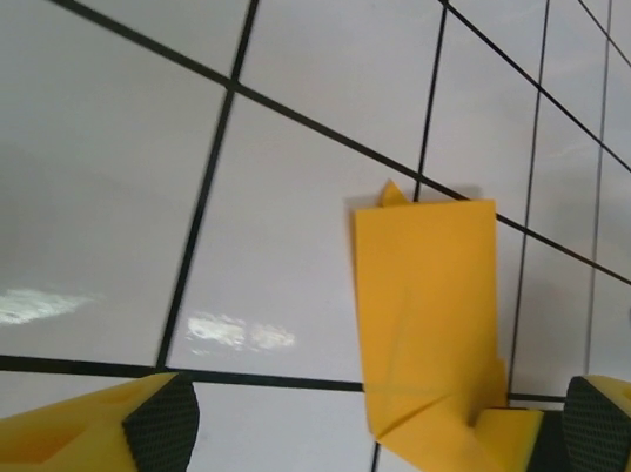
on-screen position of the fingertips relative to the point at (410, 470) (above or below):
above
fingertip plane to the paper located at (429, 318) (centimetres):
11.5
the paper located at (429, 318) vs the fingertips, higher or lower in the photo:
higher
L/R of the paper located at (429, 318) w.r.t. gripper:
right
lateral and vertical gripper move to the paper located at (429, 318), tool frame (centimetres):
right: 2.5; down: 6.9
